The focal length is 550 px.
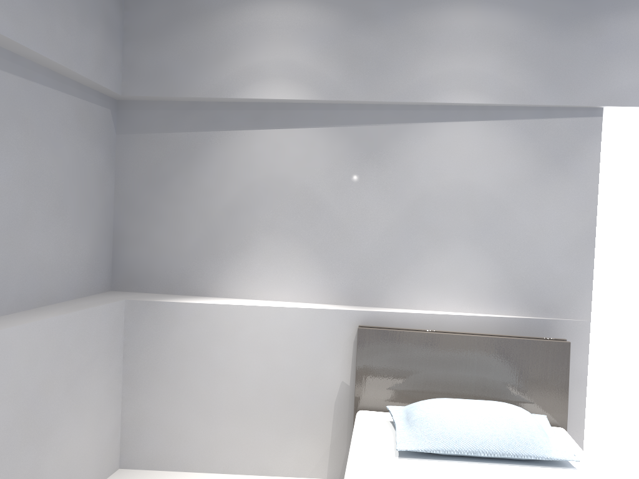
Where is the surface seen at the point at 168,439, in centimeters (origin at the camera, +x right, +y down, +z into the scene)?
(-80, 106, 292)

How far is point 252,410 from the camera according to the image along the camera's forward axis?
2.91 m

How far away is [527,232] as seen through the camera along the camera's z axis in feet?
9.51

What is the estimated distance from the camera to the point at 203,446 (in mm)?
2918

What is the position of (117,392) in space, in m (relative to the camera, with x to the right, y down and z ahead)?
(-1.05, 0.80, 2.87)

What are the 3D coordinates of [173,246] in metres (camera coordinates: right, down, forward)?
(-0.83, 0.04, 3.15)

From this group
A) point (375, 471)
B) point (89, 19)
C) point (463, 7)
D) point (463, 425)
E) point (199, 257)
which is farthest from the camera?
point (199, 257)

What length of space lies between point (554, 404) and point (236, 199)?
1.95 metres

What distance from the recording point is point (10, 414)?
2.12m

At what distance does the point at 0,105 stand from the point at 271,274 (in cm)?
152

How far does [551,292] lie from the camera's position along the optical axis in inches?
114

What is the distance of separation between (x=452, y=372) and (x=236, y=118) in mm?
1778

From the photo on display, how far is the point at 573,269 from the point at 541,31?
4.05 ft

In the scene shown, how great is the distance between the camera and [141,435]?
2.92 metres

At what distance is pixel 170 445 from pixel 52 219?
4.28 ft

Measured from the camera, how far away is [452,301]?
2.96 m

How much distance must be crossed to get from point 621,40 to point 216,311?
8.16 feet

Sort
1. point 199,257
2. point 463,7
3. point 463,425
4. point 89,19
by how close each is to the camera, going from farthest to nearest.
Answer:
point 199,257, point 463,7, point 89,19, point 463,425

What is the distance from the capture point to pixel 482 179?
9.58 feet

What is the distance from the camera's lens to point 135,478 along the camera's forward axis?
2828mm

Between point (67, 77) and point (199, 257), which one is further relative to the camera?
point (199, 257)

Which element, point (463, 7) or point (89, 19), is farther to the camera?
point (463, 7)

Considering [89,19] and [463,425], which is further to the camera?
[89,19]
